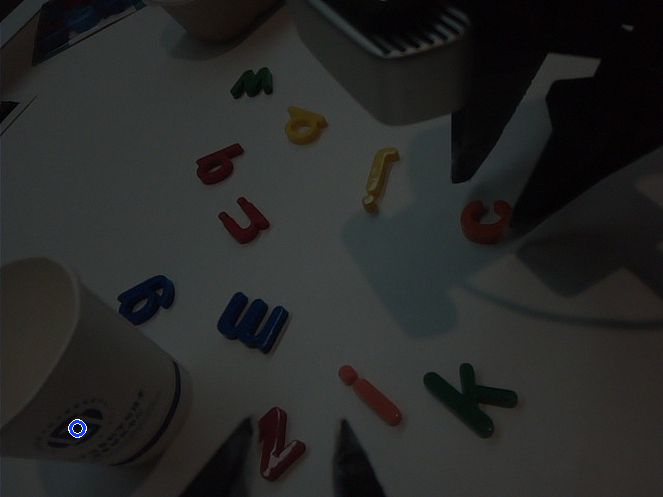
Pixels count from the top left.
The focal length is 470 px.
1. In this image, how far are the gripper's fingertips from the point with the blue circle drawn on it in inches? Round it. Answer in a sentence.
Straight-line range from the fingertips to the point with the blue circle drawn on it: 4 inches.
